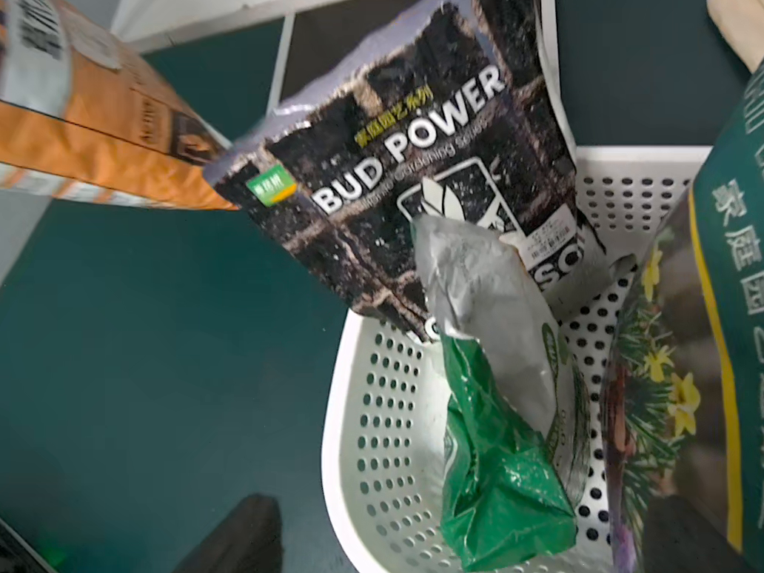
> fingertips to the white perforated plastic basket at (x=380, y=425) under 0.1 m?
no
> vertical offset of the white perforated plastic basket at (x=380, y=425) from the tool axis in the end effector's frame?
down: 0.155 m
